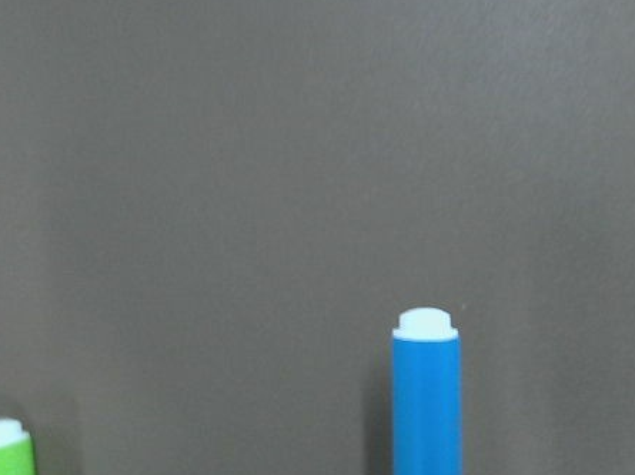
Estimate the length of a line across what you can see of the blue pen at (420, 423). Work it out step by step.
True size ≈ 1.6 cm
Edges: (394, 424), (460, 423)
Size in pixels = √((460 − 394)² + (424 − 423)²) = 66 px
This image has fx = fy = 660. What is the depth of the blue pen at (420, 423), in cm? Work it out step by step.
Depth = focal length × true size ÷ size in pixels = 660 × 1.6 ÷ 66 = 16.0 cm
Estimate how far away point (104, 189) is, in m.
0.205
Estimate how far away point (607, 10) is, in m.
0.202
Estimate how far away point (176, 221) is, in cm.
20.3
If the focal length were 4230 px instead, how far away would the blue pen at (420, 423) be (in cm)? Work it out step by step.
Depth = focal length × true size ÷ size in pixels = 4230 × 1.6 ÷ 66 = 102.5 cm
